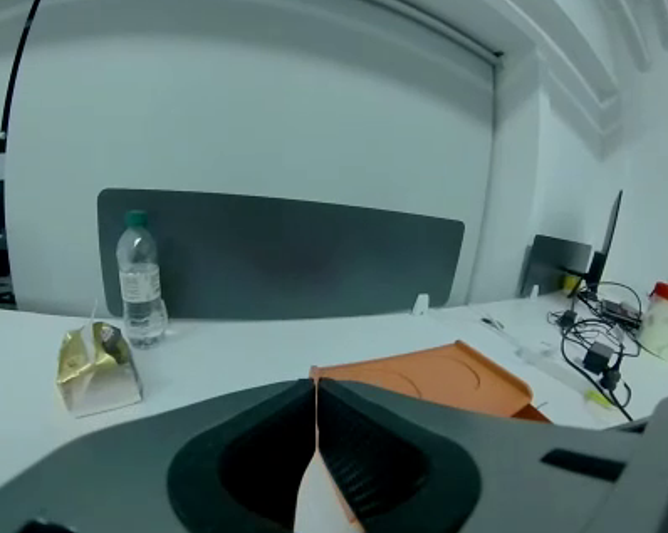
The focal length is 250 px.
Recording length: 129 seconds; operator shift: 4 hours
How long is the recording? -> The recording is 129 seconds long.
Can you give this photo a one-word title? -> Workspace
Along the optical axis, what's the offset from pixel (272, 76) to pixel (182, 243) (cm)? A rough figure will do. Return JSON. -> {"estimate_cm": -21}
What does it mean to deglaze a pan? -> Loosening browned bits with liquid
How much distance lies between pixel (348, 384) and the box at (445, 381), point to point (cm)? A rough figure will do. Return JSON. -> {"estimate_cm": 27}
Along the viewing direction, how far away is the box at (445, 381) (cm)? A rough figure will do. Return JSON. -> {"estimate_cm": 31}
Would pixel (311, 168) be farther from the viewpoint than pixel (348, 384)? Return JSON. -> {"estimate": true}
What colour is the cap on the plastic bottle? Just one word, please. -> Green
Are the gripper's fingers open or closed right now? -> The gripper looks closed, with its fingertips together.
